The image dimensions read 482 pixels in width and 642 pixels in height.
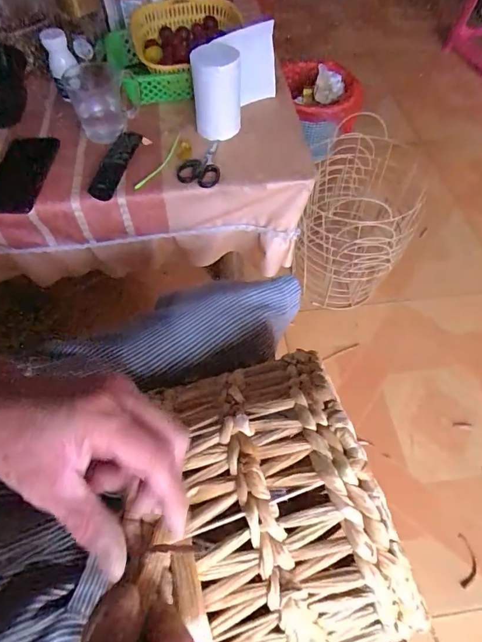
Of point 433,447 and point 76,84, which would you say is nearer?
point 76,84

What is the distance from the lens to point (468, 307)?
93.3 centimetres

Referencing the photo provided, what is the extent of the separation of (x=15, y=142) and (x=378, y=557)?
73.4cm

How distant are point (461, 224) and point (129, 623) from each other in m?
1.145

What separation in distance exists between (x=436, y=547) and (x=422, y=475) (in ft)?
0.375

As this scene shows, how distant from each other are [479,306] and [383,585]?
0.818m

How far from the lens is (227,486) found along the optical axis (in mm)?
300

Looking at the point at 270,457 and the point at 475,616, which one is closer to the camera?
the point at 270,457

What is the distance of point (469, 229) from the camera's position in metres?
1.060

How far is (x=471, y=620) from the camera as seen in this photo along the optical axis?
719 millimetres

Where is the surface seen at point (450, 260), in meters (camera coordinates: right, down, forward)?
(0.513, -0.155, 0.972)

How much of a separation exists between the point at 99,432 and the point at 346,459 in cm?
16.4

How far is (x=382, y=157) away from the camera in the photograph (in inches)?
32.95

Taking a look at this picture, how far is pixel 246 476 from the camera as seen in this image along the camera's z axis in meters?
0.297

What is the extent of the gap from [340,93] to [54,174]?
2.816ft

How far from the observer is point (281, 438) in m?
0.310

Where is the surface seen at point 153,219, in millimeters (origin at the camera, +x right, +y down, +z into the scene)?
(-139, -166, 631)

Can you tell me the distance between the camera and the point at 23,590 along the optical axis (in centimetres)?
31.4

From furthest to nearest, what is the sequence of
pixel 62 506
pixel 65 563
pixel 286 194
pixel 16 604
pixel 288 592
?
1. pixel 286 194
2. pixel 65 563
3. pixel 16 604
4. pixel 288 592
5. pixel 62 506

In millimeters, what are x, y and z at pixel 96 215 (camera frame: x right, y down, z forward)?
(-221, -166, 605)

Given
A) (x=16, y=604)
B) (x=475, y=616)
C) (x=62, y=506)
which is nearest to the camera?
(x=62, y=506)

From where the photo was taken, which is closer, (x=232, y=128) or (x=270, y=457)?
(x=270, y=457)

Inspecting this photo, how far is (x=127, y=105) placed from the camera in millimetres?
647
